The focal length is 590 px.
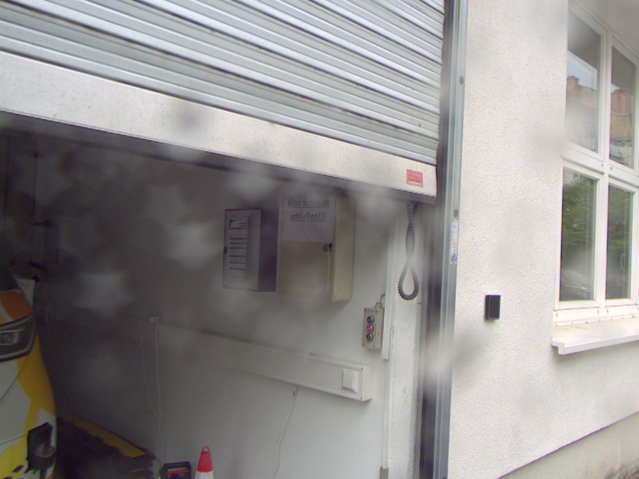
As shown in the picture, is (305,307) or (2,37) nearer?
(2,37)

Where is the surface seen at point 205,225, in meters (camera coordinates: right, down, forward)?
(-0.61, -0.07, 3.13)

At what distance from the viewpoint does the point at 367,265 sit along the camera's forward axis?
2373 mm

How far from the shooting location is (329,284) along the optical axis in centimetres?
237

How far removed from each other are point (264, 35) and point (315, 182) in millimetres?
473

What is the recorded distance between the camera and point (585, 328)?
146 inches

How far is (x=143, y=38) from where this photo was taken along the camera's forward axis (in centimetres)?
122

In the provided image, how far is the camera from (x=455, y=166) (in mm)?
2314

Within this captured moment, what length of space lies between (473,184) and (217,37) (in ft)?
4.39

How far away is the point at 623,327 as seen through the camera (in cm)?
402

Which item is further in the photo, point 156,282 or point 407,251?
point 156,282

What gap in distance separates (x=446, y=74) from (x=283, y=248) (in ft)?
3.14

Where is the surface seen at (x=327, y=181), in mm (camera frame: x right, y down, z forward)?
(26, -166, 1756)

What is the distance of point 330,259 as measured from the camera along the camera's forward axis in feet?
7.72

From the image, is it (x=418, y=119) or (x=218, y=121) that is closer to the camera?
(x=218, y=121)

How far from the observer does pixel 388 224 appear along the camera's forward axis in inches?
90.8

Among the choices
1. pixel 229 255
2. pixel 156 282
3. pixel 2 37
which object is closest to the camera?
pixel 2 37

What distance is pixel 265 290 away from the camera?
272cm

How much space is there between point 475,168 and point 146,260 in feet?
6.89

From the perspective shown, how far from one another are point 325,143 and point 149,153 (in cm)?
51

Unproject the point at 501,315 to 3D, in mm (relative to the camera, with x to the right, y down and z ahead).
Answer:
(809, 324, 2582)

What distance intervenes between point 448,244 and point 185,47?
1278mm

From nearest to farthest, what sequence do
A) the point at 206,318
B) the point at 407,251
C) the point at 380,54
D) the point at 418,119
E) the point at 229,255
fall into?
the point at 380,54 → the point at 418,119 → the point at 407,251 → the point at 229,255 → the point at 206,318
